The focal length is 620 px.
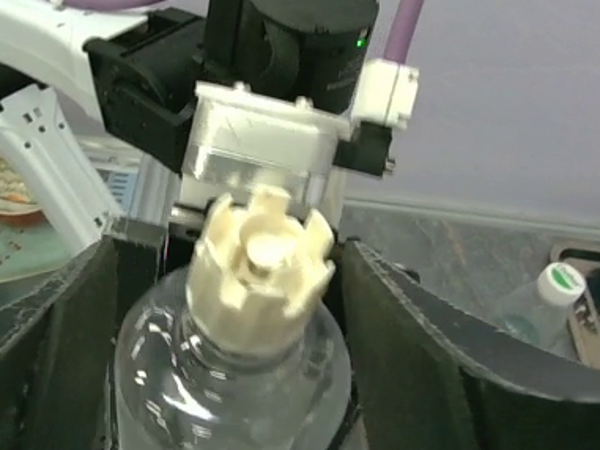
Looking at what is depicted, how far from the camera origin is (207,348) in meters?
0.158

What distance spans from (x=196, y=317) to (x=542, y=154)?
79.8cm

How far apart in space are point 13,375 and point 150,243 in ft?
0.435

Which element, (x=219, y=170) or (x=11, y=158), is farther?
(x=11, y=158)

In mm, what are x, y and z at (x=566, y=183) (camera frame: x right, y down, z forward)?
(372, -61, 903)

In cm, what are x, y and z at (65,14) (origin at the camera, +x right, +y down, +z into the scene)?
(-14.3, -12.8, 35.4)

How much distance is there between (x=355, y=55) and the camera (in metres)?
0.249

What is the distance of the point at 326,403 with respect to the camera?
0.563ft

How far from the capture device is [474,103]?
786 mm

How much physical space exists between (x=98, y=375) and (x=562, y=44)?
72.8 centimetres

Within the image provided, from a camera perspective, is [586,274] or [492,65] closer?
[492,65]

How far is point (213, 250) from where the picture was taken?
145 mm

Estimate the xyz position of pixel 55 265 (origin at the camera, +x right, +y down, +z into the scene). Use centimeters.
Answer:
(-27.2, 4.5, 66.7)

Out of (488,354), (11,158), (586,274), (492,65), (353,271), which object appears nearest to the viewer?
(488,354)

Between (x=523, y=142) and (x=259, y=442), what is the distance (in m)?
0.760

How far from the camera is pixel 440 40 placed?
71.1 centimetres

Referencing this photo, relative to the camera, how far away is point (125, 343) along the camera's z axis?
6.65 inches

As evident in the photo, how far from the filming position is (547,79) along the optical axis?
758 millimetres

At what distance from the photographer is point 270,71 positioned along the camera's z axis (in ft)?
0.822

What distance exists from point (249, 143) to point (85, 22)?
0.740 feet

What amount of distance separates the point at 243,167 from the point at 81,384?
83 mm

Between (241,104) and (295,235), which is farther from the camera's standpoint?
(241,104)

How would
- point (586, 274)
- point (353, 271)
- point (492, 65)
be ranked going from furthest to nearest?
point (586, 274) > point (492, 65) > point (353, 271)
